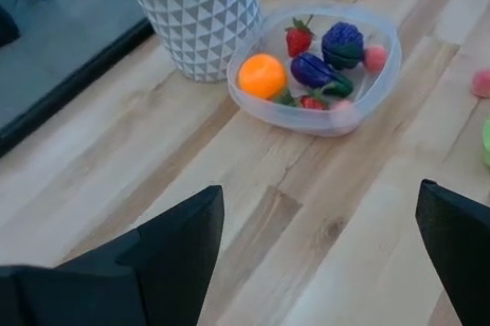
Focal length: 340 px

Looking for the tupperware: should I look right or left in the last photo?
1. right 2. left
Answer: 1
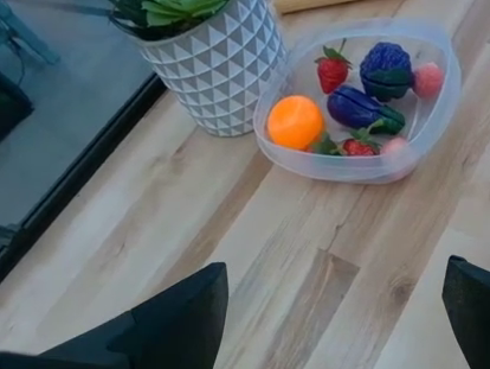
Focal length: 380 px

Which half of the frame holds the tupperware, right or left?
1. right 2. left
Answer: 1
